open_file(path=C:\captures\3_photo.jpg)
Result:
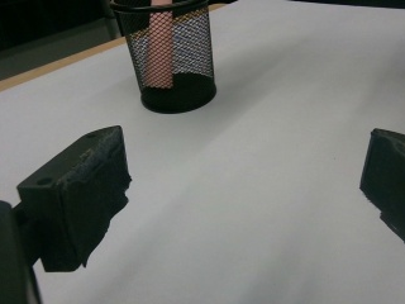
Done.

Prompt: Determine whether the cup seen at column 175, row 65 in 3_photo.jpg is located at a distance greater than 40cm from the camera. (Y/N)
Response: N.

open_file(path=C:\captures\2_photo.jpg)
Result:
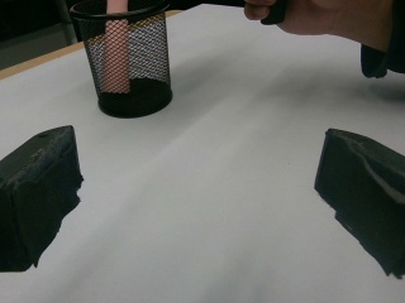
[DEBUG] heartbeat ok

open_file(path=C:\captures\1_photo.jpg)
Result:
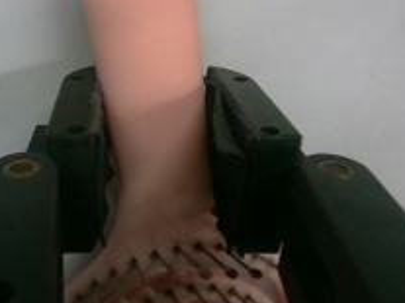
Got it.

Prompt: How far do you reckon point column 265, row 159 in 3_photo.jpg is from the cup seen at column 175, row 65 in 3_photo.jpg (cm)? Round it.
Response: My estimate is 12cm.

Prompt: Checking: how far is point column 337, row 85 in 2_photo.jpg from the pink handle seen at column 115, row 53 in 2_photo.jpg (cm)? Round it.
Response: I'd say 25cm.

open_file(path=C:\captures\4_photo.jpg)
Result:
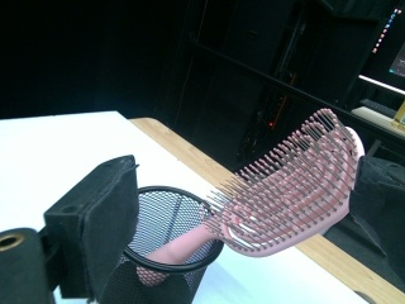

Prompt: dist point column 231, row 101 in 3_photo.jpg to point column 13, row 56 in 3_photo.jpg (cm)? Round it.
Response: roughly 163cm

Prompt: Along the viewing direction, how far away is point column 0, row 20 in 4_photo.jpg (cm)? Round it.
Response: I'd say 92cm.

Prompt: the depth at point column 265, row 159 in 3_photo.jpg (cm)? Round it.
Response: Point column 265, row 159 in 3_photo.jpg sits about 21cm away.

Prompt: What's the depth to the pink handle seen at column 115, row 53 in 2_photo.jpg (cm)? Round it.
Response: 24cm.

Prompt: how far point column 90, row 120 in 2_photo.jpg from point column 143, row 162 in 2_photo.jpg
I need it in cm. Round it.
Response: They're about 9cm apart.

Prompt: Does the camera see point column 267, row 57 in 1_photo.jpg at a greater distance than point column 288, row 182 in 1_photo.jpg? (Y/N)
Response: Y.

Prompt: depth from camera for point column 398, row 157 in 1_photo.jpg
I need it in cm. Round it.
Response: I'd say 13cm.

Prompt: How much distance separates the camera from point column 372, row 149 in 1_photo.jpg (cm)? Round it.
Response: Somewhere near 13cm.

